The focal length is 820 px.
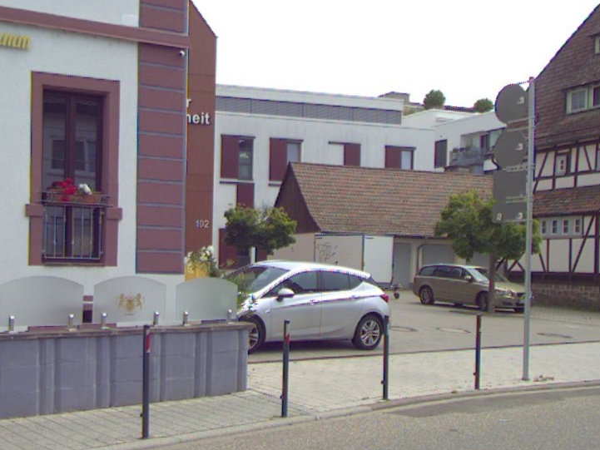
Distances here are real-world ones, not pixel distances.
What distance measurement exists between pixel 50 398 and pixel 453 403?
15.0ft

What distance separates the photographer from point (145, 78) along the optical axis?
454 inches

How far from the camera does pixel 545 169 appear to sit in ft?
115

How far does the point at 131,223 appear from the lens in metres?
11.3

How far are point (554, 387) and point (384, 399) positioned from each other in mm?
2981

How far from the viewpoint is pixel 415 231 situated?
142ft

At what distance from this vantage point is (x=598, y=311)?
86.0ft

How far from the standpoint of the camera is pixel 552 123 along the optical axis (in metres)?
34.9

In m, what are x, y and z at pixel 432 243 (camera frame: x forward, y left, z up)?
(44.12, -6.64, -0.95)

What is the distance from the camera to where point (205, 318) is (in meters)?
9.72

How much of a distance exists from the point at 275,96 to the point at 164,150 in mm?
46435

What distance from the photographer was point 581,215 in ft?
104

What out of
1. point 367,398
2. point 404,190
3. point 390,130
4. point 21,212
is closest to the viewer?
point 367,398

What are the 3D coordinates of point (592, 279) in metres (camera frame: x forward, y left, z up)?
(31.43, -10.28, -1.95)

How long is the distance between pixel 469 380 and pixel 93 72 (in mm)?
6543

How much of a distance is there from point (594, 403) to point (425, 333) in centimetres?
695

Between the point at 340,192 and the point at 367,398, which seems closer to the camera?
the point at 367,398

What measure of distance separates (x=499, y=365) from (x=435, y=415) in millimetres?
4887

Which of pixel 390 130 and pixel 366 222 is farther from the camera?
pixel 390 130

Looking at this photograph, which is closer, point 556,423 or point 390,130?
point 556,423

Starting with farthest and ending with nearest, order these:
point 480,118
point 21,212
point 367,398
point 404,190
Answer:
1. point 480,118
2. point 404,190
3. point 21,212
4. point 367,398

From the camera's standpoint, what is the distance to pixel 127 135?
37.3ft

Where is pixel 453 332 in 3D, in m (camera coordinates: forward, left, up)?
(17.28, -3.03, -2.11)
